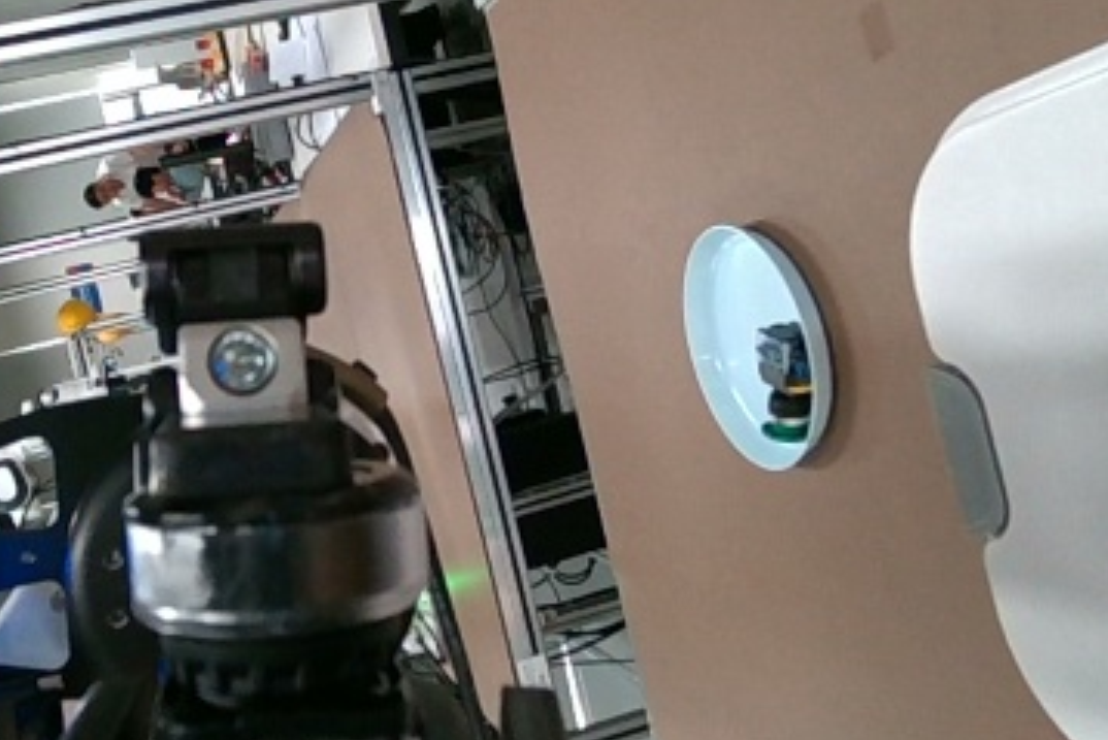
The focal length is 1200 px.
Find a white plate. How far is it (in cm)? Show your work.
Location: (741, 283)
Opposite edges: (728, 226), (788, 467)
Size in pixels = √((788 − 728)² + (467 − 226)²) = 248 px
Physical size ≈ 18.9 cm
Distance = focal length × physical size / size in pixels = 1200 × 18.9 / 248 = 91.5 cm
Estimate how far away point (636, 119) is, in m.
1.062
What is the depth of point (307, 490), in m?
0.147
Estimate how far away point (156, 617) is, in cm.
14.3
